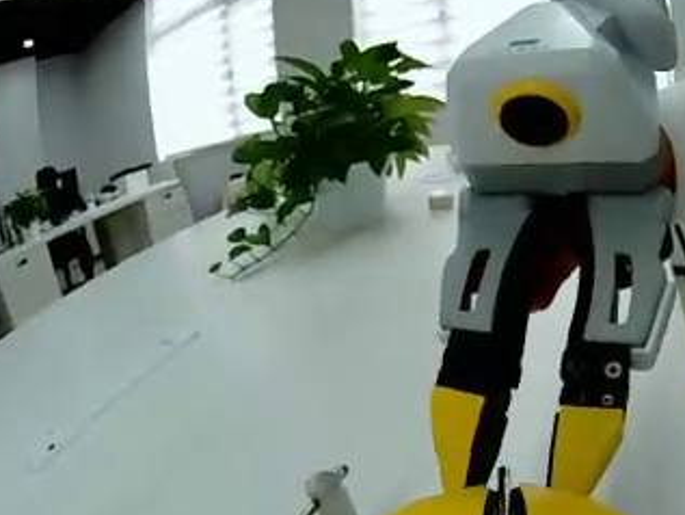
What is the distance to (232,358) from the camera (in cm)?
50.1

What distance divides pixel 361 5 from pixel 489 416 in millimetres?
2762

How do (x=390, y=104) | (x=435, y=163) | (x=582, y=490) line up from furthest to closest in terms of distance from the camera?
(x=435, y=163), (x=390, y=104), (x=582, y=490)

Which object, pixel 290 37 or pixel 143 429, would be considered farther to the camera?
pixel 290 37

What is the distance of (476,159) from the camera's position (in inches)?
6.26

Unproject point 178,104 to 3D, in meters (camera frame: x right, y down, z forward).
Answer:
(-1.503, -1.282, 3.665)

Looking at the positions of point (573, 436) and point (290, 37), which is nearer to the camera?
point (573, 436)

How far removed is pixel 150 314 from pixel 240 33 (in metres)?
2.989

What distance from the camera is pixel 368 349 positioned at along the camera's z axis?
45.3cm

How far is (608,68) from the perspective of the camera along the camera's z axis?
109 millimetres

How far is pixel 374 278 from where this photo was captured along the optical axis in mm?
631

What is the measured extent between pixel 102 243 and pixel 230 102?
1510 millimetres

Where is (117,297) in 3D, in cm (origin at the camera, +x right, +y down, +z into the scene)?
(-45.0, 6.6, 82.0)

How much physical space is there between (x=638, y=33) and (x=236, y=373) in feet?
1.485

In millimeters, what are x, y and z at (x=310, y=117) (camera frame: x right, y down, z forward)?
(-66, -235, 765)

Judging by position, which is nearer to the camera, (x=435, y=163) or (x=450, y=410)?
(x=450, y=410)

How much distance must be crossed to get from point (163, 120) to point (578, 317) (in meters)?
4.282

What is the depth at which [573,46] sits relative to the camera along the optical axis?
0.364 ft

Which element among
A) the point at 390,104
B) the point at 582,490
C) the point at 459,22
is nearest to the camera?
the point at 582,490

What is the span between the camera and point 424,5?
2.239m

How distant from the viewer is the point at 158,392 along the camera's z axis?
0.461 m

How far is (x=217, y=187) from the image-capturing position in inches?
66.69

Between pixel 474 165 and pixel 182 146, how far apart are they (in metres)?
4.005
